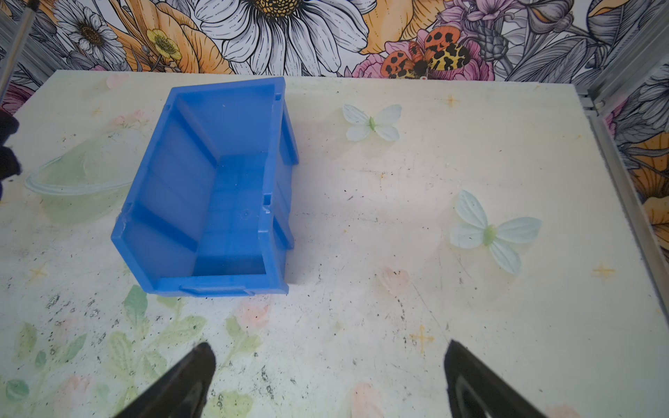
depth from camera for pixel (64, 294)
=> 32.3 cm, roughly.
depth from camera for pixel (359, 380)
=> 25.3 cm, roughly.
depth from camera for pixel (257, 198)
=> 35.8 cm, roughly.
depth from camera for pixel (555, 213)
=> 31.1 cm, roughly.
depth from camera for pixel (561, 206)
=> 31.5 cm, roughly.
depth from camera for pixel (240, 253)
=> 32.4 cm, roughly.
